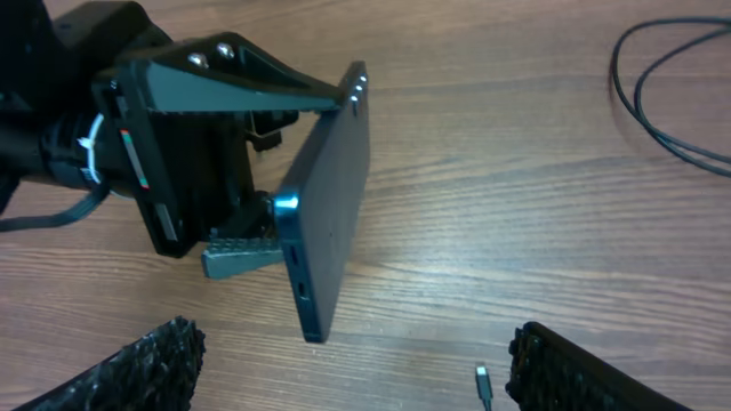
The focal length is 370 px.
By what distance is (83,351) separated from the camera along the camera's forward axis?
430 mm

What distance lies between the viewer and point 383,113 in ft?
1.459

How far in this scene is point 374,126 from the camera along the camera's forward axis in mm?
442

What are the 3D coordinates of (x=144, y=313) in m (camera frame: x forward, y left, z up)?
(0.429, 0.254, -0.128)

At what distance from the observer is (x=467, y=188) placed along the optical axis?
39.7 centimetres

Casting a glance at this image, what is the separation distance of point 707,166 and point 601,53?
0.521 feet

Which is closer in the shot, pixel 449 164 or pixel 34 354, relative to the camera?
pixel 449 164

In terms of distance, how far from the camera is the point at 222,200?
0.221 m

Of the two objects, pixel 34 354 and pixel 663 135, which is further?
pixel 34 354

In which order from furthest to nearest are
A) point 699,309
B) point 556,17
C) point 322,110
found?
point 556,17 → point 699,309 → point 322,110

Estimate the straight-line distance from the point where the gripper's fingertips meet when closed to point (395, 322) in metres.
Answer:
0.291

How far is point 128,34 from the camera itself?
23.6cm

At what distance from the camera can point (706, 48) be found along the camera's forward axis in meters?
0.390

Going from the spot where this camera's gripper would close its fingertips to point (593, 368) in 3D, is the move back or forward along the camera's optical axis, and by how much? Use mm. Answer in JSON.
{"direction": "back", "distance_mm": 26}

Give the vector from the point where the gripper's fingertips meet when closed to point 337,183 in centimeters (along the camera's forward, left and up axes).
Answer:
(6.2, 1.0, 4.4)

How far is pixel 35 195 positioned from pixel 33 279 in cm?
12.0

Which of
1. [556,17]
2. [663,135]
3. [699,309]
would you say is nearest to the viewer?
[699,309]

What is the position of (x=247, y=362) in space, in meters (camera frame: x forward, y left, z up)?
(0.389, 0.121, -0.167)

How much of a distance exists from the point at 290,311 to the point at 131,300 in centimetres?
20.2

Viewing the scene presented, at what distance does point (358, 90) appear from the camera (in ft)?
0.641

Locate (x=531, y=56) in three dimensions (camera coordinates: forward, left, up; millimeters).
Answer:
(428, -197, 172)

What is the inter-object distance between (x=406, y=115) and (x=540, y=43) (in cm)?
17.8

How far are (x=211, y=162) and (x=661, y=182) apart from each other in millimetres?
408

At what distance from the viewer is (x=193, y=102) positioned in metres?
0.152

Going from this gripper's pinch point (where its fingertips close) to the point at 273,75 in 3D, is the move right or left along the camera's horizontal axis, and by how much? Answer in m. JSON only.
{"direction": "left", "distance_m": 0.043}

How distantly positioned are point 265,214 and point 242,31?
407 mm

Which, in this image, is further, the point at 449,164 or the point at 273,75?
the point at 449,164
